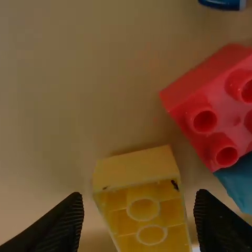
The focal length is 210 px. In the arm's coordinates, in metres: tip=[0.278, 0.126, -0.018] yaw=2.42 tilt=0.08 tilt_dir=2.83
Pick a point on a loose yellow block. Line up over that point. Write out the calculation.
Loose yellow block: at (137, 170)
Spot straight below the gripper: (140, 202)
Offset right in the image ≈ -0.002 m
Offset up in the image ≈ 0.022 m
Image right, in the arm's axes = (cos(yaw), sin(yaw)) = (cos(2.42), sin(2.42)) = (-0.751, 0.661)
Image up, in the arm's axes = (-sin(yaw), cos(yaw)) = (-0.661, -0.751)
Move = offset right × image right + offset up × image up = -0.002 × (-0.751, 0.661) + 0.022 × (-0.661, -0.751) = (-0.013, -0.018) m
Goal = tip + move = (0.278, 0.126) + (-0.013, -0.018) = (0.265, 0.108) m
Distance to move = √((-0.013)² + (-0.018)²) = 0.022 m
Lined up to begin with (within 0.02 m)? 0.022 ≥ 0.02, so no
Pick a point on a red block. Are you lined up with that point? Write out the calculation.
Red block: at (234, 105)
Spot straight below the gripper: (140, 202)
Offset right in the image ≈ 0.029 m
Offset up in the image ≈ 0.050 m
Image right, in the arm's axes = (cos(yaw), sin(yaw)) = (cos(2.42), sin(2.42)) = (-0.751, 0.661)
Image up, in the arm's axes = (-sin(yaw), cos(yaw)) = (-0.661, -0.751)
Move = offset right × image right + offset up × image up = 0.029 × (-0.751, 0.661) + 0.050 × (-0.661, -0.751) = (-0.055, -0.018) m
Goal = tip + move = (0.278, 0.126) + (-0.055, -0.018) = (0.223, 0.108) m
Distance to move = √((-0.055)² + (-0.018)²) = 0.058 m
Lined up (within 0.02 m)? 0.058 ≥ 0.02, so no
